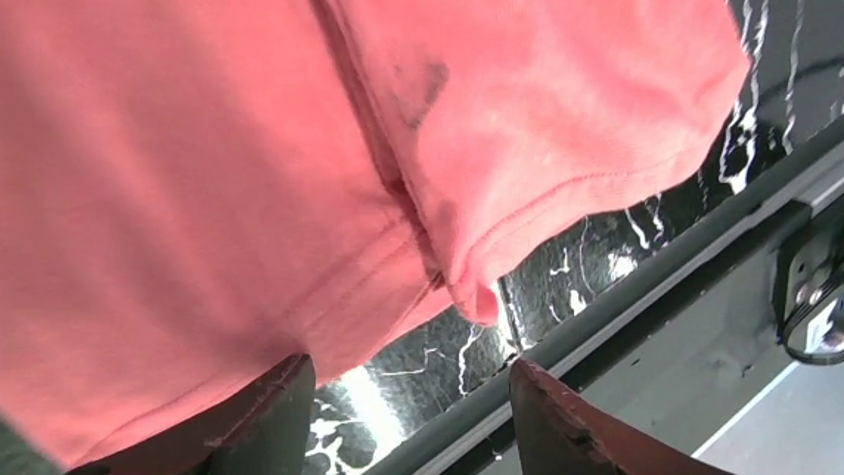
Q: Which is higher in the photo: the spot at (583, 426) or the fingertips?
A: the fingertips
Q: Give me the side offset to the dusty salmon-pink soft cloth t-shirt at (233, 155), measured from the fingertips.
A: left 44mm
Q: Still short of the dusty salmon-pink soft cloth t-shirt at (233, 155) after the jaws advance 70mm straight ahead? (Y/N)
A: N
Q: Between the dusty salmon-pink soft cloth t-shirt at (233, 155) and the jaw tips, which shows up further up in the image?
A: the dusty salmon-pink soft cloth t-shirt at (233, 155)
